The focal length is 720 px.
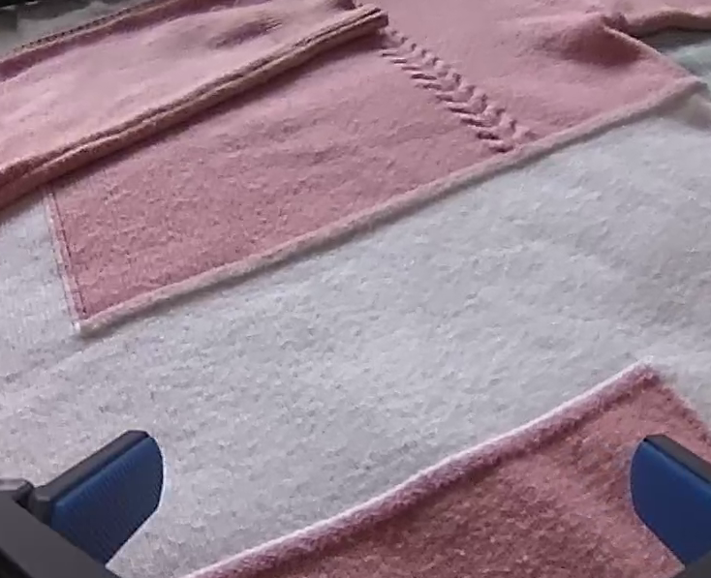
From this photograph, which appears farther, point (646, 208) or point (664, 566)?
point (646, 208)

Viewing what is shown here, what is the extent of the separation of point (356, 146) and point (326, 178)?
0.023 m

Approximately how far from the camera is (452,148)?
0.277 meters

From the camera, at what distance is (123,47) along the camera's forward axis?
36.3cm

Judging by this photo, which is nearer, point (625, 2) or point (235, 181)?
point (235, 181)

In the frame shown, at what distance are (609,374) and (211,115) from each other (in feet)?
0.666

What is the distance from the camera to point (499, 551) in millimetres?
159

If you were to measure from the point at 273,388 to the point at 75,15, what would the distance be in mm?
381

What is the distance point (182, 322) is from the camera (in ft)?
0.726

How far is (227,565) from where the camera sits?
16.0cm

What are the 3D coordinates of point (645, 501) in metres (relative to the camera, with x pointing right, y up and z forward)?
(0.056, -0.042, 0.128)

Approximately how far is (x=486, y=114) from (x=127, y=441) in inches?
8.40

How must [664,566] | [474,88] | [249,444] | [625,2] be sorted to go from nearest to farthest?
[664,566], [249,444], [474,88], [625,2]

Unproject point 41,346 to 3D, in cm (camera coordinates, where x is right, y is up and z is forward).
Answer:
(-10.1, -1.9, 21.7)

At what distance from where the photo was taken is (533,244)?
23.6 cm

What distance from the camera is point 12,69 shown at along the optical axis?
39.4cm

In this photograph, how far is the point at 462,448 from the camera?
0.179 m
